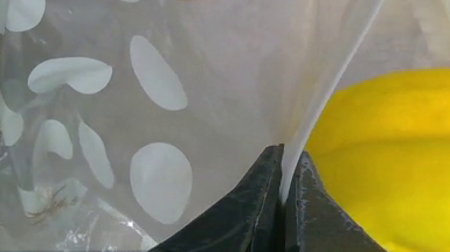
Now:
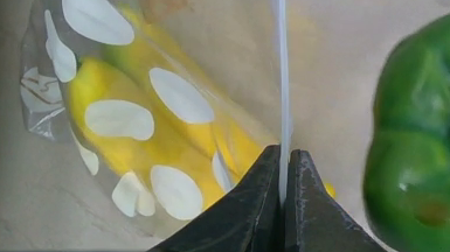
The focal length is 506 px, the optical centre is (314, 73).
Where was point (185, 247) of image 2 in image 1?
on the gripper
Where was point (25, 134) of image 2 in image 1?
out of view
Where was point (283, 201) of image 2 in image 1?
on the gripper
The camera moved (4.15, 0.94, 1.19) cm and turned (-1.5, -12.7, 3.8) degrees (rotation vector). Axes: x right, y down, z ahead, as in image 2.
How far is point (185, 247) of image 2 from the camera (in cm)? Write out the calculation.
Match in image 1: it moves with the camera, so can't triangulate
Depth by eye ≈ 7.7 cm
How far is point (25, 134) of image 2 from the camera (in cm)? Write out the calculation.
Match in image 1: out of view, so can't triangulate
Depth by eye ≈ 30.3 cm
